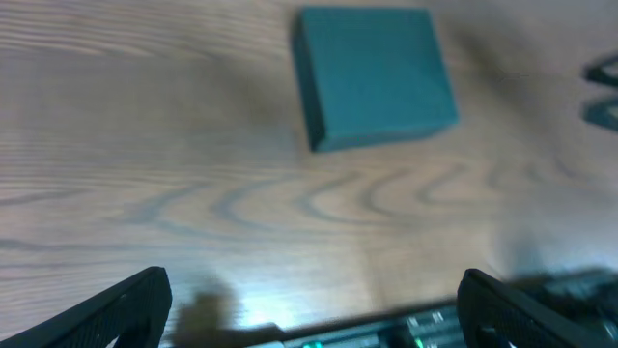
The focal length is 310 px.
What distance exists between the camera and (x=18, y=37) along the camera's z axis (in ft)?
1.273

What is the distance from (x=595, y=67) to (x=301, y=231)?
1.189ft

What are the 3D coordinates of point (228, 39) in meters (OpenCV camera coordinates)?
(-0.123, -0.200, 0.460)

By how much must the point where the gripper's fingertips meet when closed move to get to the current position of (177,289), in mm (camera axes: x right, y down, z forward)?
(-162, 106, 284)

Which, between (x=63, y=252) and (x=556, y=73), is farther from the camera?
(x=556, y=73)

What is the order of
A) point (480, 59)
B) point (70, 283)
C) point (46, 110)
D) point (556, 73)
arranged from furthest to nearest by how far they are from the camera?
point (556, 73) > point (480, 59) > point (46, 110) > point (70, 283)

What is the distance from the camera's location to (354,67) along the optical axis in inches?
16.07

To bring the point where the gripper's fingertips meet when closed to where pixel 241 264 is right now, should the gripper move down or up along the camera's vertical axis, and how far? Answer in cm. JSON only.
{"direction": "down", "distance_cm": 8.1}

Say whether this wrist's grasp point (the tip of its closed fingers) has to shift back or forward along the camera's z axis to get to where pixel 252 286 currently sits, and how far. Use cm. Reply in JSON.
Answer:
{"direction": "forward", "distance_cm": 30.7}

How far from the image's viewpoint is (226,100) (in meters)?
0.440

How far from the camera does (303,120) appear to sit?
46.4 cm

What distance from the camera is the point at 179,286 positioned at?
14.95 inches

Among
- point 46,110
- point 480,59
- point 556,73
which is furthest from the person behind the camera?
point 556,73

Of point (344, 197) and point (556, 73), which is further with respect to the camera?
point (556, 73)

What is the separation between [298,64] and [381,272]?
32.2 centimetres

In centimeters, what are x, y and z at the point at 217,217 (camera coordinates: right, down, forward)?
(-12.2, 5.5, 40.7)

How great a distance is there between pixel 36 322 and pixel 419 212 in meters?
0.500

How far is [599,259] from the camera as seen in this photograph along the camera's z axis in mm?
560

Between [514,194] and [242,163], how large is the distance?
46.1cm

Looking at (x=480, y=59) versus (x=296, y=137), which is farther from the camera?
(x=480, y=59)

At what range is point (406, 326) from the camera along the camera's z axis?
417 millimetres

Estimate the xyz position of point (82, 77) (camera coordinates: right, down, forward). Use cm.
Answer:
(-29.4, -12.4, 39.8)

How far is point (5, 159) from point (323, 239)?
39.3cm

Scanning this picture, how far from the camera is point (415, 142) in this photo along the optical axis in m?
0.507

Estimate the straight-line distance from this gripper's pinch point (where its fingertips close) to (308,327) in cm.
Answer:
35.6

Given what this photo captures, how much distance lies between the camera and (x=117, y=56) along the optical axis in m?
0.414

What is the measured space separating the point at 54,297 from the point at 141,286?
0.373 metres
